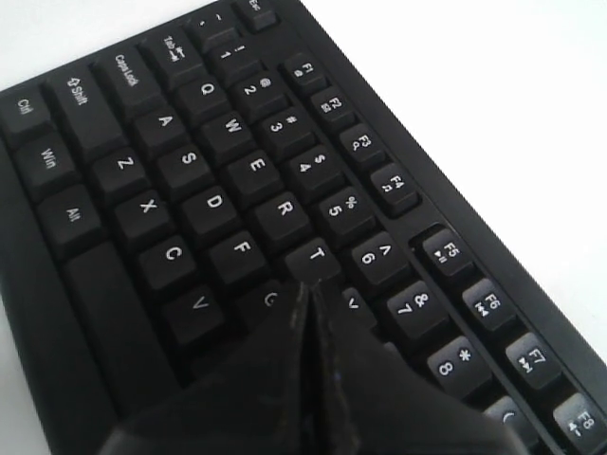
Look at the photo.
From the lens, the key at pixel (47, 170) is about 15.8 centimetres away.
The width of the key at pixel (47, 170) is 1.7 centimetres.
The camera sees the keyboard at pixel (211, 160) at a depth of 16.2 centimetres.
